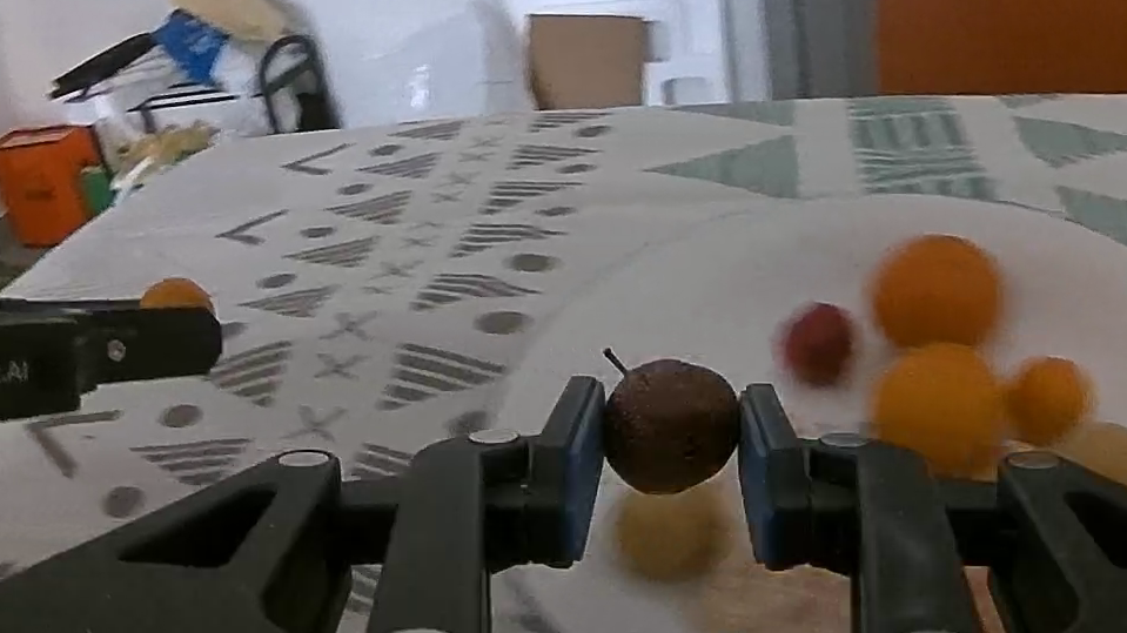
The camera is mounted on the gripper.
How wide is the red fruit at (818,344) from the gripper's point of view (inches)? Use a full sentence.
A grasp on the red fruit at (818,344) requires a jaw opening of about 0.9 in.
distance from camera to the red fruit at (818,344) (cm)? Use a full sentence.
The red fruit at (818,344) lies at roughly 26.5 cm from the camera.
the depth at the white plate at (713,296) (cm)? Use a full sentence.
The distance between the lens and the white plate at (713,296) is 28.6 cm.
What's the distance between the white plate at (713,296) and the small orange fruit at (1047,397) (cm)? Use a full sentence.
The white plate at (713,296) and the small orange fruit at (1047,397) are 11.3 cm apart.
